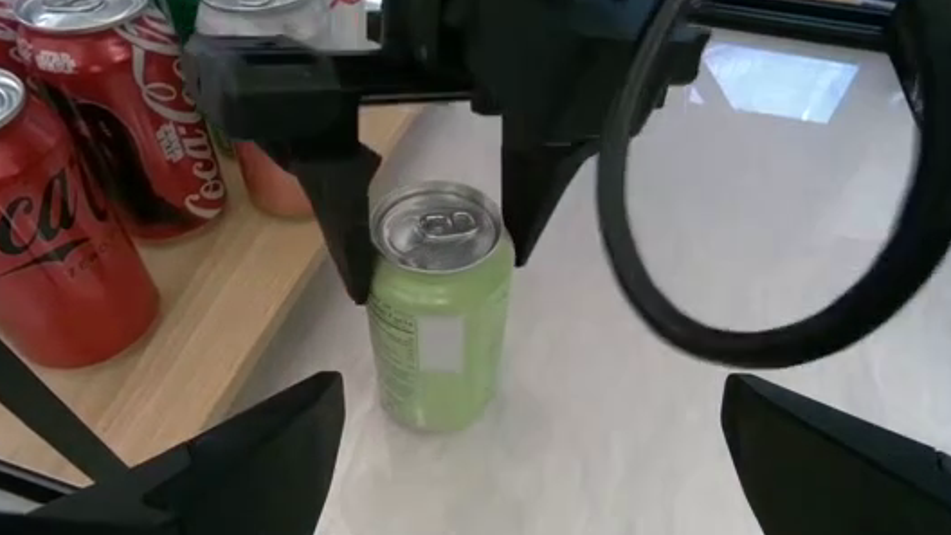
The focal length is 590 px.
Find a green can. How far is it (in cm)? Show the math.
Location: (438, 301)
Opposite edges: (368, 303), (506, 310)
Span in pixels = √((506 − 368)² + (310 − 303)²) = 138 px
Actual span ≈ 5.7 cm
Distance = focal length × actual span ÷ span in pixels = 590 × 5.7 ÷ 138 = 24.4 cm
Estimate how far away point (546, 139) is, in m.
0.153
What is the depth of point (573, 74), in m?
0.142
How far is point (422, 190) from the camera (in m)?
0.247
